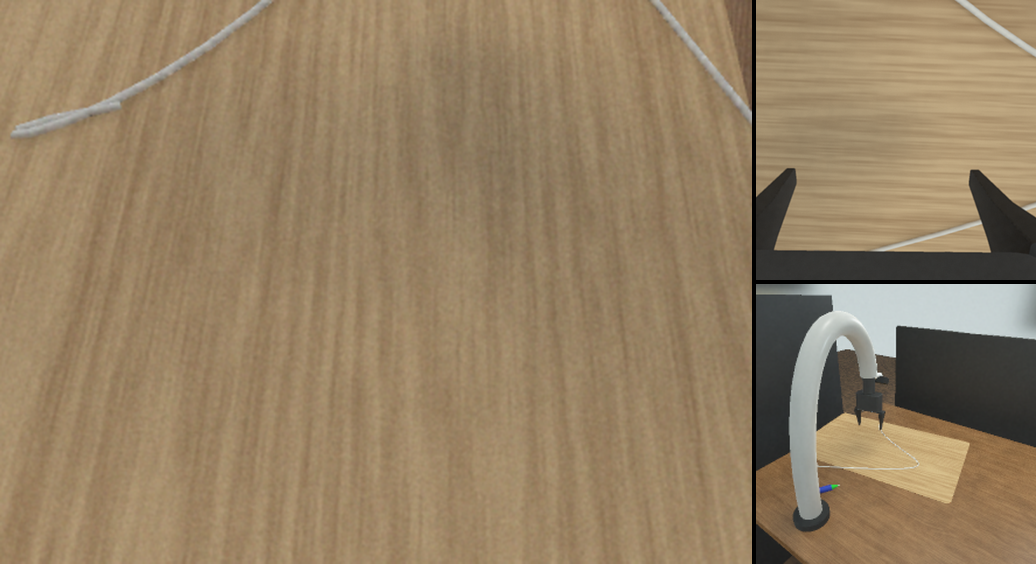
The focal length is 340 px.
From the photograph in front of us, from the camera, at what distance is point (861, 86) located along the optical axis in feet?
0.76

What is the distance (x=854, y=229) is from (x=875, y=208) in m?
0.03

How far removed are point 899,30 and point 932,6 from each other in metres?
0.03

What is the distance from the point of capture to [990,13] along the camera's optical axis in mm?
215

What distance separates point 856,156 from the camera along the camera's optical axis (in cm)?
25.5

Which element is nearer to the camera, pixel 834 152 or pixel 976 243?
pixel 834 152

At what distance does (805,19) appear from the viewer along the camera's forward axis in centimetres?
21.0

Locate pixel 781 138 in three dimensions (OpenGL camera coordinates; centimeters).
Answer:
(-8.4, 0.1, -24.6)

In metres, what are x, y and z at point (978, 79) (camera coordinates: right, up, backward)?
(0.056, 0.041, -0.233)

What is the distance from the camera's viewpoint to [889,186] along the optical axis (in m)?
0.27

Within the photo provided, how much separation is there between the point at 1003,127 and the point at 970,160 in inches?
1.36

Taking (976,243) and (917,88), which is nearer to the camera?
(917,88)

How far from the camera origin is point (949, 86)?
0.23 metres

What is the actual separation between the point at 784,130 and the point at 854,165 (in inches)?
2.27

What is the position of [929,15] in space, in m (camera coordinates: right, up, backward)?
(0.021, 0.078, -0.213)

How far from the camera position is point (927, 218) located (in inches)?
11.19

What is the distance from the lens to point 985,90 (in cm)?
23.7

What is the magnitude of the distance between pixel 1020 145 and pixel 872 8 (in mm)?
145

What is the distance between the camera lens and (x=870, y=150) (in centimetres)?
25.4

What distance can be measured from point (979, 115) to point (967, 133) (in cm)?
1.6
